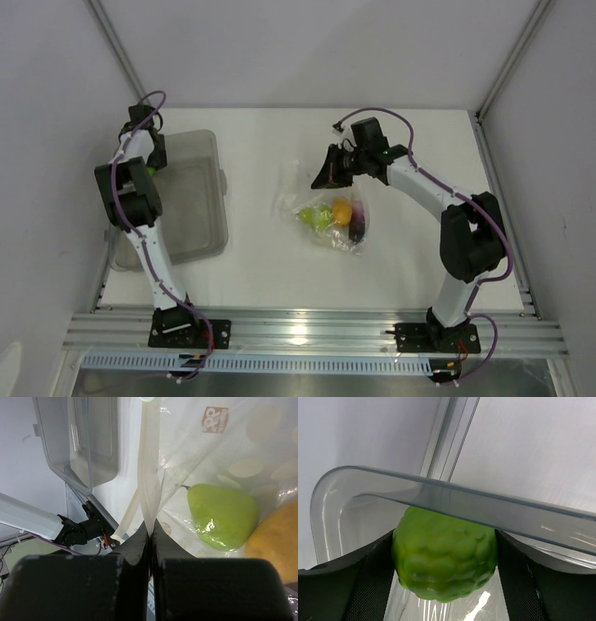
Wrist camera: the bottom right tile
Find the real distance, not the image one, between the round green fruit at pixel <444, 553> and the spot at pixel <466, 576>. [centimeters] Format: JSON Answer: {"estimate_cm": 2.0}
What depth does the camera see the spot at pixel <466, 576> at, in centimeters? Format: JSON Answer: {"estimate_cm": 10.6}
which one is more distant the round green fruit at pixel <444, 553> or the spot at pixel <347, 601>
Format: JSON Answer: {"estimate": "round green fruit at pixel <444, 553>"}
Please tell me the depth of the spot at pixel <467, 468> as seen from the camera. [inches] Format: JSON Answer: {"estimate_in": 5.7}
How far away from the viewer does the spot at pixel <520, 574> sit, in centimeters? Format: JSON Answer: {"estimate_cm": 9.0}
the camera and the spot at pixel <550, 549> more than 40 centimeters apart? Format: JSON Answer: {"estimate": false}
